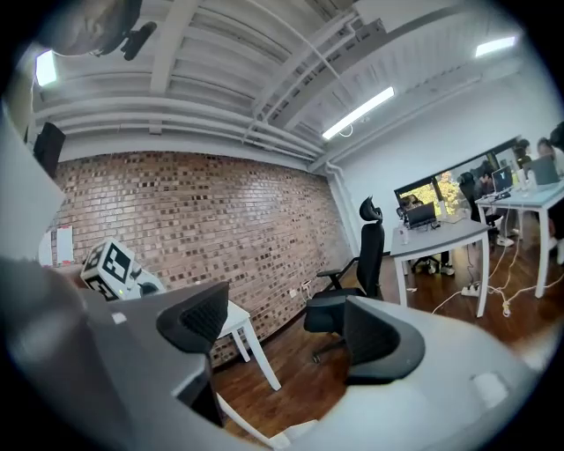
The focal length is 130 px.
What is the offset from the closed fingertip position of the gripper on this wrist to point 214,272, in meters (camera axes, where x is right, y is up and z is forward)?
(-0.648, -0.440, 1.038)

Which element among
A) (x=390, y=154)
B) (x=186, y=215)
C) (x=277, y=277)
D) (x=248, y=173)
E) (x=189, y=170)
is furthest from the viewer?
(x=390, y=154)

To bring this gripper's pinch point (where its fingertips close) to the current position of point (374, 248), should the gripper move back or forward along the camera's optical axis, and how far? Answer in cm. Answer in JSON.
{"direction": "forward", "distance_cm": 58.7}

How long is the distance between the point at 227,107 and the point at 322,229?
2.50 metres

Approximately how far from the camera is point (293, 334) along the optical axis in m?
1.27

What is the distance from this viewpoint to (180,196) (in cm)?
111.5

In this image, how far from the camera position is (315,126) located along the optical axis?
220.4 cm

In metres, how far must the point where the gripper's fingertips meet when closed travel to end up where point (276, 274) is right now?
1.59

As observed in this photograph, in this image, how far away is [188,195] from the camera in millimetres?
1171

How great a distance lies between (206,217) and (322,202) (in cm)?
231.8

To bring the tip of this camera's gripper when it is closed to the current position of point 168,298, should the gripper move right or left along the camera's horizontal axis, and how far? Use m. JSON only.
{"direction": "left", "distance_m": 0.053}

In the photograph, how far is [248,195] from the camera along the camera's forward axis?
1651 mm

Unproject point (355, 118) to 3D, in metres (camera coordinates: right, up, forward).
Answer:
(0.988, 1.403, 1.418)

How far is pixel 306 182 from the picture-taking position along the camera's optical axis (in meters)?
2.62

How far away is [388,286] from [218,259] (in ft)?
7.29

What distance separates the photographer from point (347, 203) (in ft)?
9.25

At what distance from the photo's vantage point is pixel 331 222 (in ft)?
9.24

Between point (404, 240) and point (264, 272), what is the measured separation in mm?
1465

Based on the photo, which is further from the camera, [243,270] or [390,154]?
[390,154]

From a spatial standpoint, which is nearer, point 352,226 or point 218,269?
point 218,269

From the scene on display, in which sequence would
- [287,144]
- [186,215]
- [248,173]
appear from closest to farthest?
1. [186,215]
2. [248,173]
3. [287,144]

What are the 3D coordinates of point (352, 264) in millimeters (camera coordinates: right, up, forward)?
(1671, -1061, 2941)

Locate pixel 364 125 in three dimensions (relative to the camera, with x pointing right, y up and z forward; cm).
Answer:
(147.5, 173.9, 188.9)

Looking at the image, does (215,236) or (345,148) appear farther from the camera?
(345,148)

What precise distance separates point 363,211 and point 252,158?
1661 millimetres

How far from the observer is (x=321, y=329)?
0.71 m

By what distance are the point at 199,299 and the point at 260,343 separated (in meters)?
1.73
